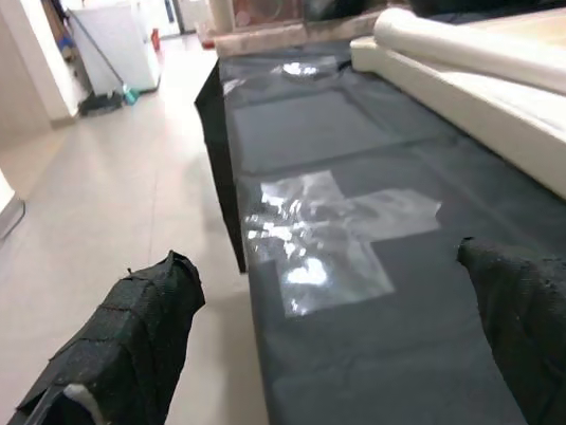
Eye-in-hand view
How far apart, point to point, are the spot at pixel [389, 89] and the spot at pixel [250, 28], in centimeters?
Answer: About 76.8 centimeters, straight-line.
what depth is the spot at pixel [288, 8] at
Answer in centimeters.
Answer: Somewhere near 116.0 centimeters.
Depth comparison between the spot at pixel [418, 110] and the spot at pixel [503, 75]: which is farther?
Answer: My answer is the spot at pixel [418, 110].
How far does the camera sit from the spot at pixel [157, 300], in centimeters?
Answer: 8.3 centimeters.
